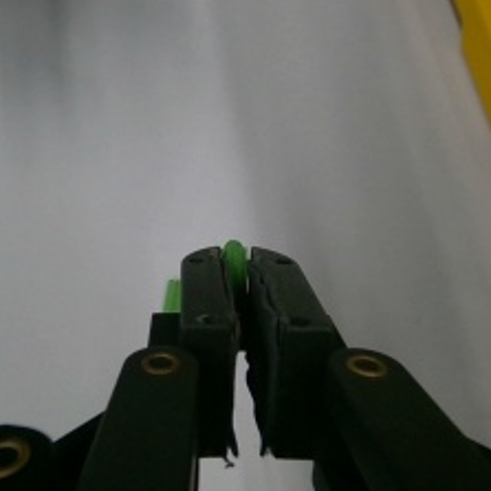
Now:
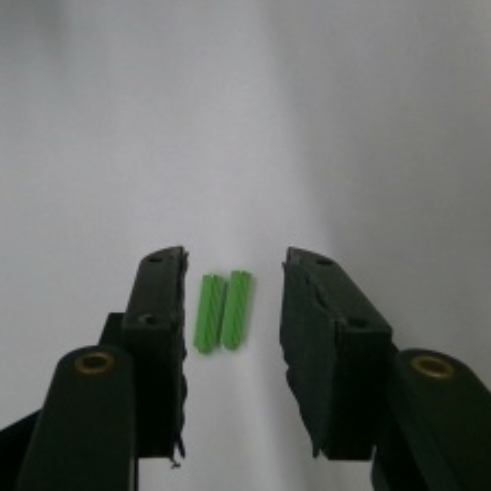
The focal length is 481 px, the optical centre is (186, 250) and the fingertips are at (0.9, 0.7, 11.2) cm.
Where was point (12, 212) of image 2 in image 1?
[22, 219]
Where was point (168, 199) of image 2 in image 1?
[147, 209]
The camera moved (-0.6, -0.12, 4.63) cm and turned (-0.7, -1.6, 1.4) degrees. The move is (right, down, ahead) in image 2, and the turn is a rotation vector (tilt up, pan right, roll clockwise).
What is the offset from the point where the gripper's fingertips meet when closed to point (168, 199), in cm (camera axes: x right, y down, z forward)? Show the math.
In image 1: (147, 209)
Lens distortion: small, but the shift is too small to rely on once the turn is undone
Depth ≈ 17.3 cm
Right of the camera = (x - centre x) · depth / focal length = (168 - 186) · 17.3 / 481 = -0.6 cm
Down from the camera = (y - centre y) · depth / focal length = (199 - 250) · 17.3 / 481 = -1.8 cm
Offset = (right, down, depth) - fingertips = (-0.6, -1.8, 17.3) - (0.9, 0.7, 11.2) = (-1.5, -2.5, 6.1) cm
Is that point where the fingertips would close? no
